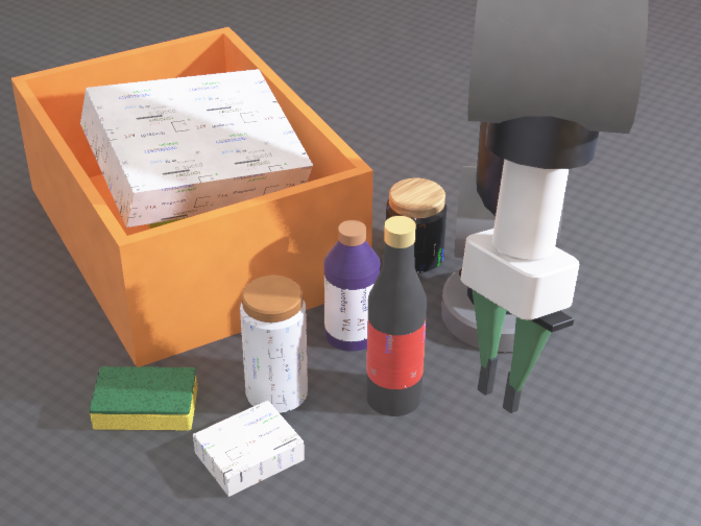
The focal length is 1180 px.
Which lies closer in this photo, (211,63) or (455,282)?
(455,282)

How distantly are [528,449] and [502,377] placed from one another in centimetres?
10.9

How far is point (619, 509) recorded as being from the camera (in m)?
1.17

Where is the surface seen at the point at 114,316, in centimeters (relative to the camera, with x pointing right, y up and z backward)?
(-27.0, -6.1, -135.2)

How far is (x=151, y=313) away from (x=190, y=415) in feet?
0.41

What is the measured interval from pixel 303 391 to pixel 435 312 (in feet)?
0.72

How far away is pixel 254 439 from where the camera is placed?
1.20 m

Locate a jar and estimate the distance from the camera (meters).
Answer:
(426, 215), 1.402 meters

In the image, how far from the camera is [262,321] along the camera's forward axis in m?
1.19

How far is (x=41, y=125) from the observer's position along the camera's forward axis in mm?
1406

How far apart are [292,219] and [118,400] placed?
0.27 m

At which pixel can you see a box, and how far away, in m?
[191,144], 1.326 m

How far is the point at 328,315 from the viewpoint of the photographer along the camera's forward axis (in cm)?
133.2

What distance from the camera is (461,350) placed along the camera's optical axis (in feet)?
4.42

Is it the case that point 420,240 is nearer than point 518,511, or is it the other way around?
point 518,511

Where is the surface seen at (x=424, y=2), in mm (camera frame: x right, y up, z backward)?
(128, 452, -2055)

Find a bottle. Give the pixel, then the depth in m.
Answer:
[396,326], 1.186 m

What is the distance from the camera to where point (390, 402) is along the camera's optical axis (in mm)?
1252

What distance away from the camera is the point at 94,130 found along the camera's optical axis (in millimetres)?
1336
